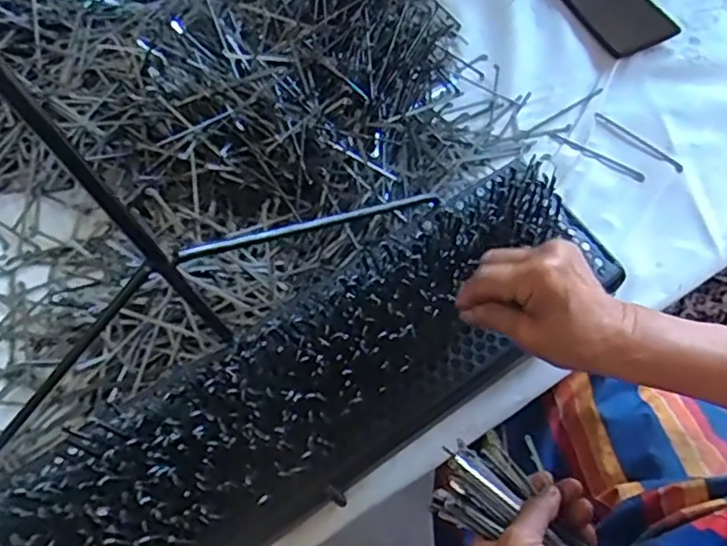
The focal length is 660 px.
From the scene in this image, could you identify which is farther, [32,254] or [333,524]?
[32,254]

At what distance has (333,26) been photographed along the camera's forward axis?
673 millimetres

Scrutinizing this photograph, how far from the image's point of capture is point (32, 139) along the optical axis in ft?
2.378

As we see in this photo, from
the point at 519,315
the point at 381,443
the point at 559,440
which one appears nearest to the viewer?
the point at 519,315

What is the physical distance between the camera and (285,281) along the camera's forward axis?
2.083 ft

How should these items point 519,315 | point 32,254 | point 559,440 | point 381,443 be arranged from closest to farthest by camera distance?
1. point 519,315
2. point 381,443
3. point 559,440
4. point 32,254

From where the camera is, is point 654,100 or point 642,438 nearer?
point 642,438

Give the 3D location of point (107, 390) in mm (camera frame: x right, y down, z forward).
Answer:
(-225, 103, 612)

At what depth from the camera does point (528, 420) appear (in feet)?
2.058

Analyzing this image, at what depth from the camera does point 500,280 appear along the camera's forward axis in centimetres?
42.0

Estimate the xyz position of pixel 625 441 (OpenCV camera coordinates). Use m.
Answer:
(0.230, 0.147, 0.567)

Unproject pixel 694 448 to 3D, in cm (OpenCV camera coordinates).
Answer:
(28.5, 15.1, 55.0)

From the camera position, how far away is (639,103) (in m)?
0.699

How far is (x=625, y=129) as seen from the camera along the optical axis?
68.8 cm

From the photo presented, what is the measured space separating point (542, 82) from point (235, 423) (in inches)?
19.58

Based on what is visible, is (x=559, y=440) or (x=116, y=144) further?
(x=116, y=144)

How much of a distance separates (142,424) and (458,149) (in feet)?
1.312

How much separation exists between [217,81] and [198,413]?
342mm

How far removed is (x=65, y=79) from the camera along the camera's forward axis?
74.1 cm

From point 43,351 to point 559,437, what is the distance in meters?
0.488

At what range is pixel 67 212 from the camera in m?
0.706

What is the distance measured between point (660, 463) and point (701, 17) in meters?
0.535

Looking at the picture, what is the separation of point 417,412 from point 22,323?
0.403 m
